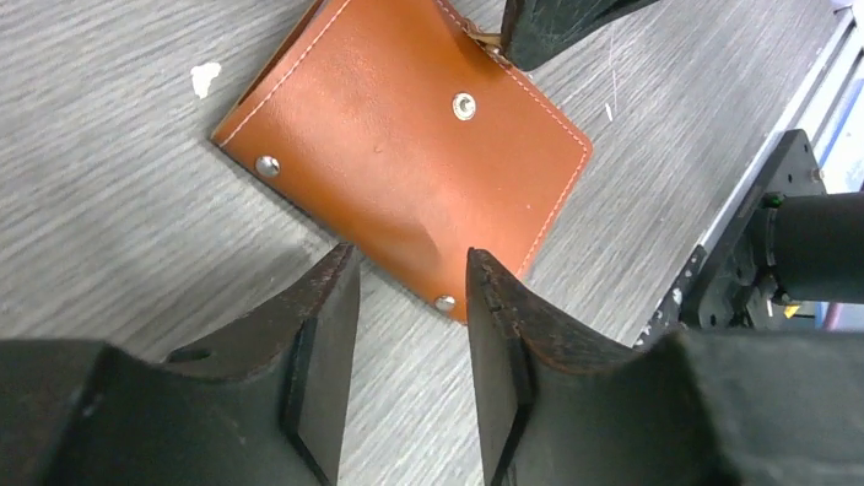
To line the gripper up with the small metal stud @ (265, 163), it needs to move 40 millimeters to the left.
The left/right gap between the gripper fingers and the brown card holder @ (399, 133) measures 3 millimeters to the left.
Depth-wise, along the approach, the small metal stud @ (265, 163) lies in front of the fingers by 17 millimeters.
